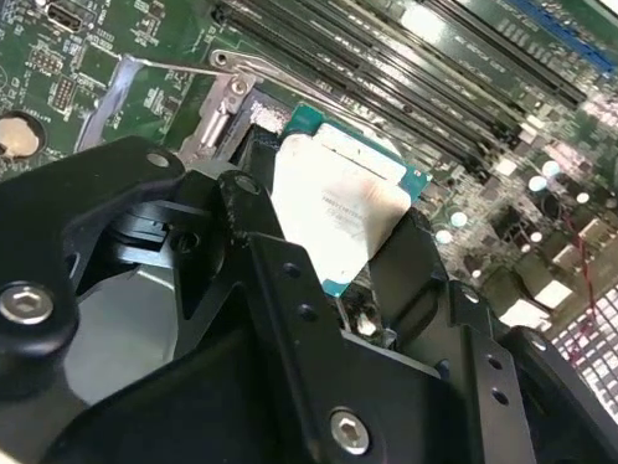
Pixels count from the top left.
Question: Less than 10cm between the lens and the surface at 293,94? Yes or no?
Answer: No.

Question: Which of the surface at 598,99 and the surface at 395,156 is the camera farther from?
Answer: The surface at 598,99.

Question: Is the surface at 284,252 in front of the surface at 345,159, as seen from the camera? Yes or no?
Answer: Yes.

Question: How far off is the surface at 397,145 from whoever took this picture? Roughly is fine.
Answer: 24cm.

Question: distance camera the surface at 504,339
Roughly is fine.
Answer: 12cm.

